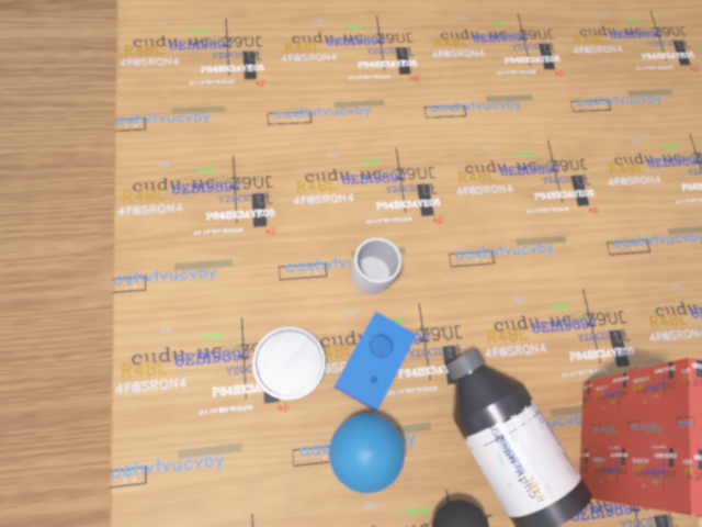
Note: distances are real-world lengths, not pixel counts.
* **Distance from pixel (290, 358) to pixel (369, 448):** 11 cm
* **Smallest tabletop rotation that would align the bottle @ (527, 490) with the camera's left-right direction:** 61 degrees
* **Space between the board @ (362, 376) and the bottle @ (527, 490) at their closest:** 3 cm
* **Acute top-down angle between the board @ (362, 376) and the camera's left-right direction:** 61 degrees
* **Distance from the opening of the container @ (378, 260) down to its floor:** 4 cm
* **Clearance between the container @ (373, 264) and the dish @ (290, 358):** 6 cm
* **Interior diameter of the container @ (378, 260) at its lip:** 3 cm
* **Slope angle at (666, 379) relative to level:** 90 degrees
